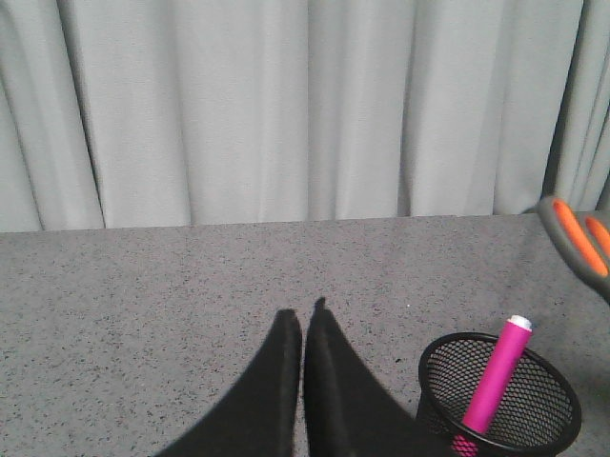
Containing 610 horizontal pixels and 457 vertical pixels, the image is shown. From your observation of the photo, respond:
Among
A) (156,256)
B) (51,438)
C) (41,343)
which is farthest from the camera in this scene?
(156,256)

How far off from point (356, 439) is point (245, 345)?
14.96 inches

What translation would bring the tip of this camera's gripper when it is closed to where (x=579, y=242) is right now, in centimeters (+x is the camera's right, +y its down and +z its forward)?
(18.2, -1.1, 19.9)

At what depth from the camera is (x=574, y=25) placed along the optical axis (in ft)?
2.114

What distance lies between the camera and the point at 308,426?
0.332 ft

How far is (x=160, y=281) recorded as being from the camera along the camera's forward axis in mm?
504

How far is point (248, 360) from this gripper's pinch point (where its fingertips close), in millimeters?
315

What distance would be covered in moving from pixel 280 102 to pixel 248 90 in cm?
4.7

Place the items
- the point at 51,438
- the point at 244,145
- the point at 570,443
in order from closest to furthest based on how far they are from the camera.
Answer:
1. the point at 570,443
2. the point at 51,438
3. the point at 244,145

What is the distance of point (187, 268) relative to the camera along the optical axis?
0.527 metres

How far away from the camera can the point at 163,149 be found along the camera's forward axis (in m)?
0.565

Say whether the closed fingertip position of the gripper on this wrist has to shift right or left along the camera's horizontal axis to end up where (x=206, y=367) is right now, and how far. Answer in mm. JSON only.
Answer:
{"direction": "left", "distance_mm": 84}

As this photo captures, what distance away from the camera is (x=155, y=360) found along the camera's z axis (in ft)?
1.325

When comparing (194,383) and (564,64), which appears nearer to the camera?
(194,383)

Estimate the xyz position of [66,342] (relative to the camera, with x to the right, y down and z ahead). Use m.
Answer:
(-0.210, 0.116, 0.416)

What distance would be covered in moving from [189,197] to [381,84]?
0.290 meters

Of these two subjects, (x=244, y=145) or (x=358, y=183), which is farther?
(x=358, y=183)

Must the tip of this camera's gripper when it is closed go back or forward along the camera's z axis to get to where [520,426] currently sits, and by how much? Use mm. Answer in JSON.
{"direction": "forward", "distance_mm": 189}

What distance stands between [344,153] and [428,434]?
571 mm

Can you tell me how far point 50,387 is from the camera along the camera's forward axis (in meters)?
0.372

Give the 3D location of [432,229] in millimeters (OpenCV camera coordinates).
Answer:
(177, 29, 657)

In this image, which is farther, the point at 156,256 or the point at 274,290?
the point at 156,256

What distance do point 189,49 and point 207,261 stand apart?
0.250 meters

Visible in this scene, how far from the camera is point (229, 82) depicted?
572 millimetres

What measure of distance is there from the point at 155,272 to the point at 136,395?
0.169 metres

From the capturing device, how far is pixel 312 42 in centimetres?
56.9

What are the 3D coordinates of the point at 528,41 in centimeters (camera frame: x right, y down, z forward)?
(30.3, -22.9, 64.5)
